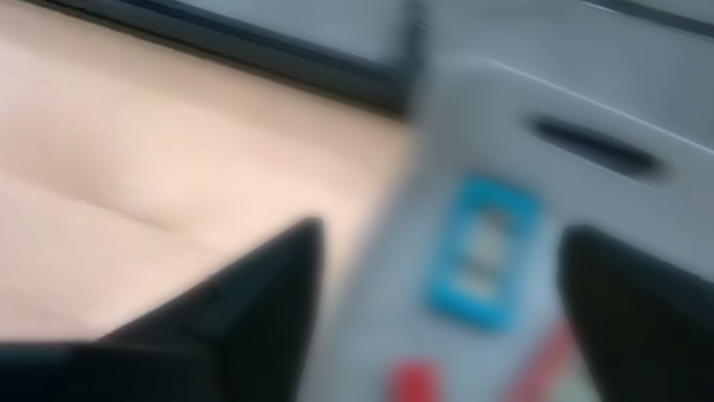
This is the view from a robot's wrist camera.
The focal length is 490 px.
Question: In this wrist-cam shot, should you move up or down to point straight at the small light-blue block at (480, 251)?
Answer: down

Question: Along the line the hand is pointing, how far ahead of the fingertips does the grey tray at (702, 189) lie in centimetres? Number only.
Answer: 7.3

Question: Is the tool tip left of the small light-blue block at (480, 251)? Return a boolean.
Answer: True

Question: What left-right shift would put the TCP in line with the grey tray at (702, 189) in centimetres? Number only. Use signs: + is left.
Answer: -10.5

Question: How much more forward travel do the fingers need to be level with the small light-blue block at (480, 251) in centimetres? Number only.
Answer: 9.5

